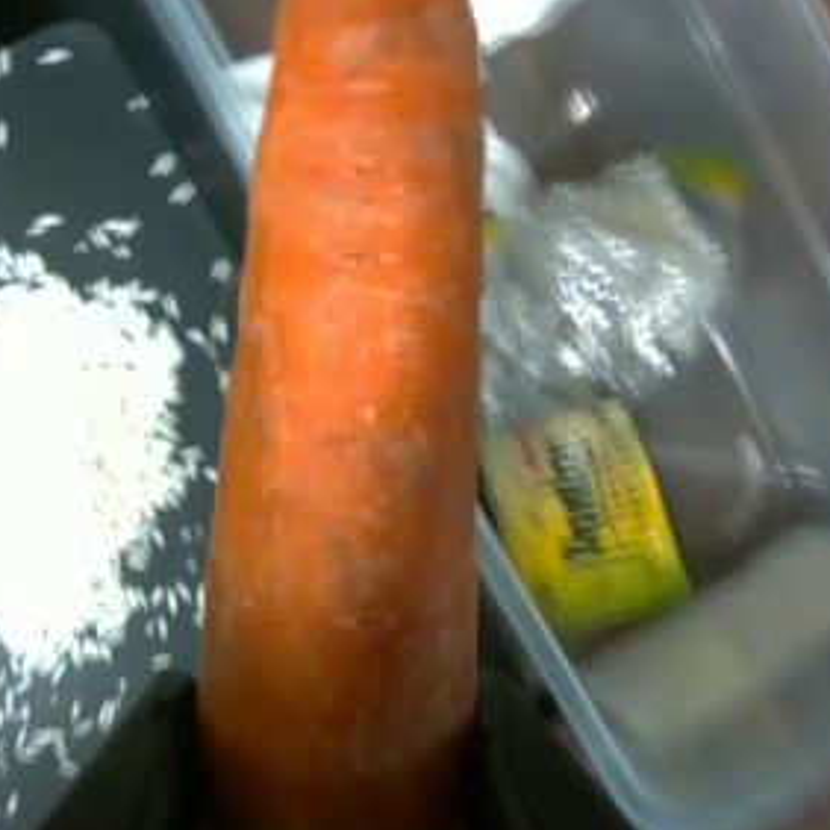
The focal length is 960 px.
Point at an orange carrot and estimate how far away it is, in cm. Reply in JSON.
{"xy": [345, 578], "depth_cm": 7.9}
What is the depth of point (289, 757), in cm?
7.7
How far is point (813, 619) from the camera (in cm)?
26.7
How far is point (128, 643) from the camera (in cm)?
29.5
